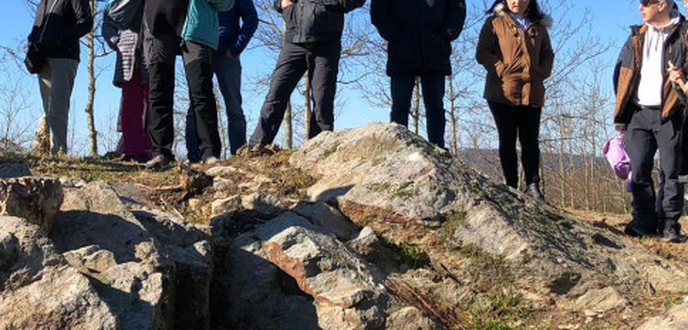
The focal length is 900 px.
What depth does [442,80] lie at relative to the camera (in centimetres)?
772

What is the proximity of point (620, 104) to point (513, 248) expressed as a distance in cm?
258

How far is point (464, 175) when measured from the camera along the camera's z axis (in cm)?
623

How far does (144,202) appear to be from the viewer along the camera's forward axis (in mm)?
5246

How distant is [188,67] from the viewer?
22.8 feet

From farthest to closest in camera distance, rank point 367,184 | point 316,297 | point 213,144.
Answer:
point 213,144 → point 367,184 → point 316,297

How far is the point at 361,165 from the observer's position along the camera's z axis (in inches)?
250

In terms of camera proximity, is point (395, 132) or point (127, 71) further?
point (127, 71)

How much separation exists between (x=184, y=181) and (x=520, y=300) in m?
2.30

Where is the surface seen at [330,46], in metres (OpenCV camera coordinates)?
(-0.12, -0.98, 7.45)

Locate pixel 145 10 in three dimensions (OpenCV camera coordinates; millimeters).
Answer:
(-1576, -1225, 7016)

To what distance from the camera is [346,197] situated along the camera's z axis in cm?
599

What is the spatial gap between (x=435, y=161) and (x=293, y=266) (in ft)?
5.62

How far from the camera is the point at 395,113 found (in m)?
7.67

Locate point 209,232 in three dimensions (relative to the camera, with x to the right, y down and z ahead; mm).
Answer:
(-745, 373, 4910)

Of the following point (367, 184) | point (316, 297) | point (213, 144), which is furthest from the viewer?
point (213, 144)

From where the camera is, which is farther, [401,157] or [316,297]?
[401,157]

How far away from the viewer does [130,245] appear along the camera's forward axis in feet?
13.8

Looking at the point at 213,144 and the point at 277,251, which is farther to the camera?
the point at 213,144

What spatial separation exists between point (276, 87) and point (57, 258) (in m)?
4.29

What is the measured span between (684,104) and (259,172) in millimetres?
3220

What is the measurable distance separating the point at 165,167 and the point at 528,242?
9.88 feet

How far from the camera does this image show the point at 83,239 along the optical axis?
422 cm
